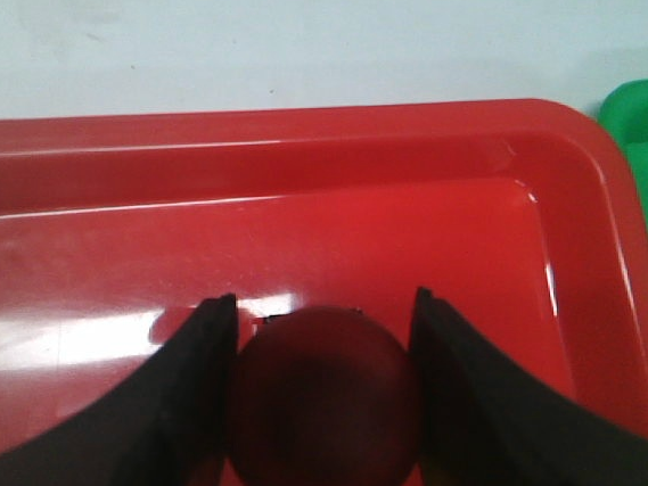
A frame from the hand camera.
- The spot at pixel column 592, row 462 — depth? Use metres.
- approximately 0.059 m
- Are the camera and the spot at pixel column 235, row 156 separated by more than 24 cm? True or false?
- false
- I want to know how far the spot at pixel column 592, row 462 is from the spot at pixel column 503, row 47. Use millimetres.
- approximately 212 mm
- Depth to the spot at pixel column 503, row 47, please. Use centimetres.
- approximately 23.6 cm
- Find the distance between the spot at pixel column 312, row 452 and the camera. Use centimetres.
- approximately 9.8 cm
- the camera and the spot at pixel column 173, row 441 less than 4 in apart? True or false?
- true
